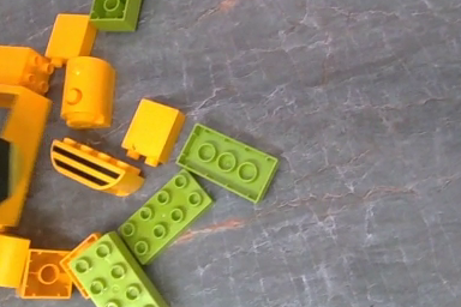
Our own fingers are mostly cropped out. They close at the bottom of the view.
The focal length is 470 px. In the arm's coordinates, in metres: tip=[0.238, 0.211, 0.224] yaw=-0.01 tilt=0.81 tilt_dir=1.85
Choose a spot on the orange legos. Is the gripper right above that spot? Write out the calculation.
Orange legos: pixel (88, 91)
Going straight down, the gripper lands at: (333, 287)
Offset right in the picture ≈ -0.165 m
Offset up in the picture ≈ 0.137 m
Picture right, in the arm's axes = (cos(yaw), sin(yaw)) = (cos(-0.01), sin(-0.01)) = (1.000, -0.010)
Picture up, in the arm's axes = (-sin(yaw), cos(yaw)) = (0.010, 1.000)
Move = offset right × picture right + offset up × picture up = -0.165 × (1.000, -0.010) + 0.137 × (0.010, 1.000) = (-0.164, 0.139) m
Target = tip + move = (0.238, 0.211) + (-0.164, 0.139) = (0.074, 0.350) m
Length of the move = √((-0.164)² + 0.139²) = 0.215 m
Lined up (within 0.02 m)? 0.215 ≥ 0.02, so no
